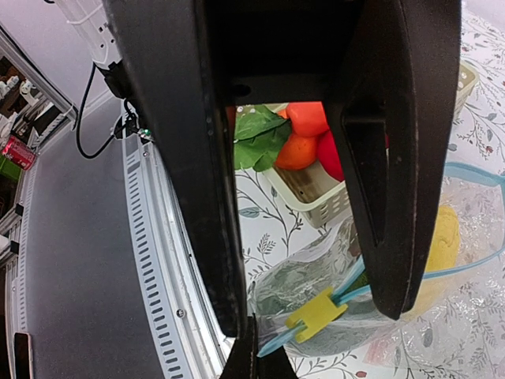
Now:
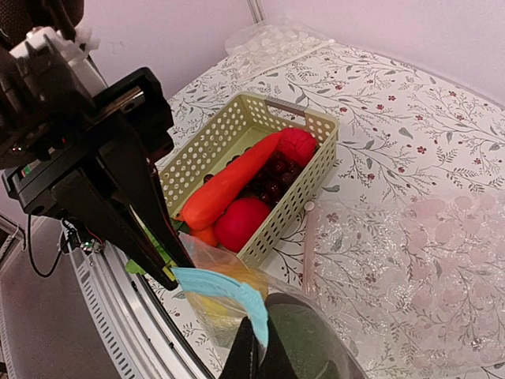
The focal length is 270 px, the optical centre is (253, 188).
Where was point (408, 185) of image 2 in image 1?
out of view
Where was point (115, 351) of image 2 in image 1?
[143, 259]
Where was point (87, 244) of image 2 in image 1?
[146, 131]
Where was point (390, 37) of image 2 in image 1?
out of view
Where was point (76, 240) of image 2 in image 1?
[134, 126]
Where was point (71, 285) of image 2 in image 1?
[115, 173]
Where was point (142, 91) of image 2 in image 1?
moved
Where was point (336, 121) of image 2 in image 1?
[476, 73]
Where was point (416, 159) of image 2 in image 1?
out of view
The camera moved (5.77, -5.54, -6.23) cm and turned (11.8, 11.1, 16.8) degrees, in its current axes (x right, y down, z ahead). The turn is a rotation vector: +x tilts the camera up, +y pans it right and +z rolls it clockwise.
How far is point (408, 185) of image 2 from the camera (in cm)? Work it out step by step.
In image 1: out of view, so can't triangulate
Estimated depth ~ 36.7 cm
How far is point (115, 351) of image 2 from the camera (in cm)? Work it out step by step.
In image 1: (143, 259)
Lens distortion: too large to triangulate
Estimated depth ~ 34.5 cm
